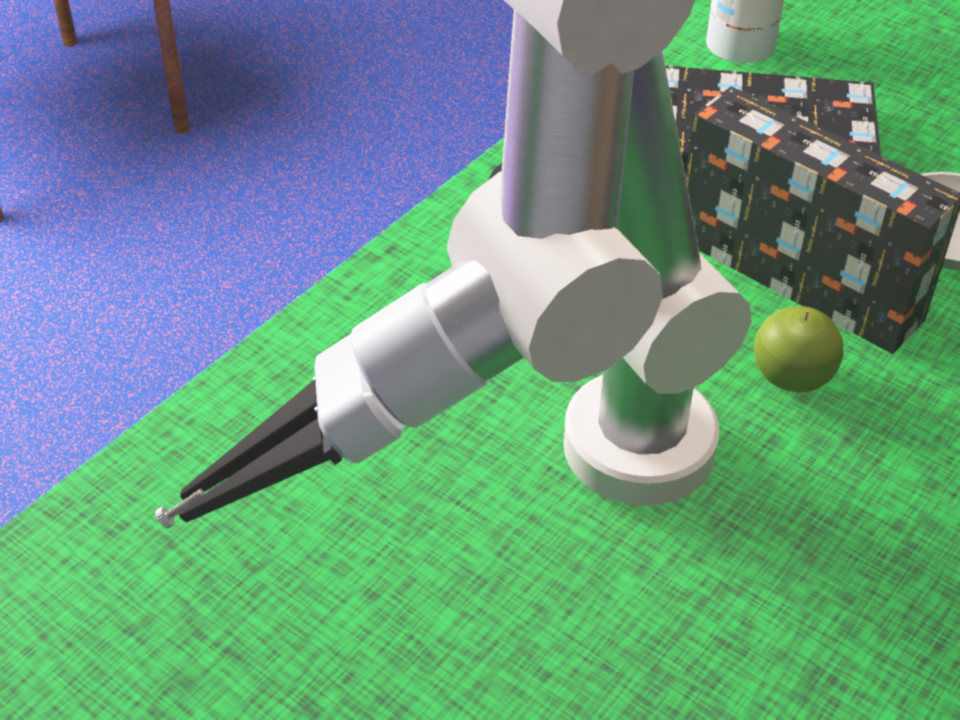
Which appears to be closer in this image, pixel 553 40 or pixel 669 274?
pixel 553 40

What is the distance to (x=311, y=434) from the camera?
2.985 feet

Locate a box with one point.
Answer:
(818, 217)

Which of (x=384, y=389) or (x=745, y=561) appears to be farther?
(x=745, y=561)

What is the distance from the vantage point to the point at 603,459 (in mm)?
1134

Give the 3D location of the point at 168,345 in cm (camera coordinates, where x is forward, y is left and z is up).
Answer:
(226.3, 48.4, 2.3)

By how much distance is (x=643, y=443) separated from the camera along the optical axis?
3.702 feet

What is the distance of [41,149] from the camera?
8.566 ft

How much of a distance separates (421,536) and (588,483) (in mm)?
139

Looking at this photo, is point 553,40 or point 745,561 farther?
point 745,561

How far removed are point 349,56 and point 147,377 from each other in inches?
35.66

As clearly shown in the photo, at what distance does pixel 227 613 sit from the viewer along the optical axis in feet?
3.51

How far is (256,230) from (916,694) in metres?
1.65

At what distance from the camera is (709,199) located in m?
1.31

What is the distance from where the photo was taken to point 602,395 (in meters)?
1.13

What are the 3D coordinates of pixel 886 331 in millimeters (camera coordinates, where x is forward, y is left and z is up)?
(1257, -351, 25)

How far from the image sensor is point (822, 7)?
166.3 cm

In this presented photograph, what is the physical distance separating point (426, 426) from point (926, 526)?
15.93 inches
